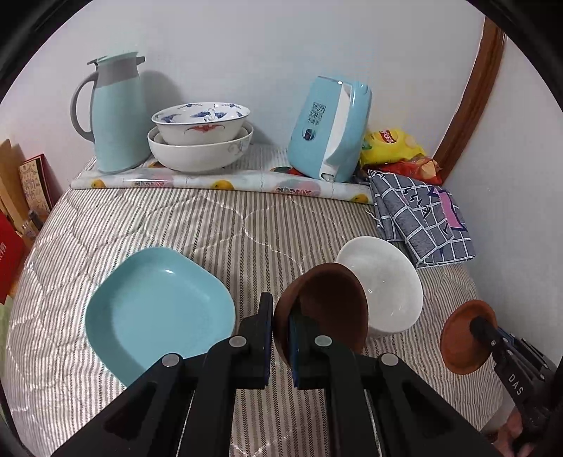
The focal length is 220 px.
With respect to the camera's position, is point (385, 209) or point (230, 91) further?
point (230, 91)

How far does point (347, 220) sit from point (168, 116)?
1.289ft

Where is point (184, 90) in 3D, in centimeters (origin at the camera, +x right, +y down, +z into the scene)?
(-20.2, -33.2, 34.4)

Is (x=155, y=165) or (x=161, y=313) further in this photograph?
(x=155, y=165)

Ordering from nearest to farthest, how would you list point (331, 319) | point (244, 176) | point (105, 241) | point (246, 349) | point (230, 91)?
point (246, 349), point (331, 319), point (105, 241), point (244, 176), point (230, 91)

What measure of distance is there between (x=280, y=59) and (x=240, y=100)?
12.8cm

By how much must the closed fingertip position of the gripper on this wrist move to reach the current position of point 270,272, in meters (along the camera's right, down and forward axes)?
(-0.010, 0.000, 0.135)

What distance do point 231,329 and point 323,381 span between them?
12.9 cm

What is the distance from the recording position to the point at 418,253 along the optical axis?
0.29 meters

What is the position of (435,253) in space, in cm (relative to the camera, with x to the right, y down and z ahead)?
(30.6, 1.7, 34.1)

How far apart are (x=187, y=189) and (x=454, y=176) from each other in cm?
73.2

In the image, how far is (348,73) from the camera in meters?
0.35

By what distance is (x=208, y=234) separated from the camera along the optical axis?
11.15 inches

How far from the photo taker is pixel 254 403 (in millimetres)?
168

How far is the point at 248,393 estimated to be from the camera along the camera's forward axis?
173 millimetres

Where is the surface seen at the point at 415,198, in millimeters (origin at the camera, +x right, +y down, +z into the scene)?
(268, -90, 354)

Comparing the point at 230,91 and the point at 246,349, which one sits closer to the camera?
the point at 246,349

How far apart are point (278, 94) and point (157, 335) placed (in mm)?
483

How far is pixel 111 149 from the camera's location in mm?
286

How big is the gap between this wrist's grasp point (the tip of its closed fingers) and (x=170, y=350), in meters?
0.14

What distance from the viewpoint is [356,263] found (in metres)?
0.26

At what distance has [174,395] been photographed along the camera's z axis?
0.05 meters

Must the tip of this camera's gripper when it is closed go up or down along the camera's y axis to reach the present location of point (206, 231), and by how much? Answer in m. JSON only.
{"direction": "up", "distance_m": 0.053}

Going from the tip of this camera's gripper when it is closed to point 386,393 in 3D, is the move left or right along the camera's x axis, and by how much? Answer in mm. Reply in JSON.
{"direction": "right", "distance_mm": 34}

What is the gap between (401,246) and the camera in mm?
347

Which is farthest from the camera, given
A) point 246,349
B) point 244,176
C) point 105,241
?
point 244,176

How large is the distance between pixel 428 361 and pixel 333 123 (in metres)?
0.40
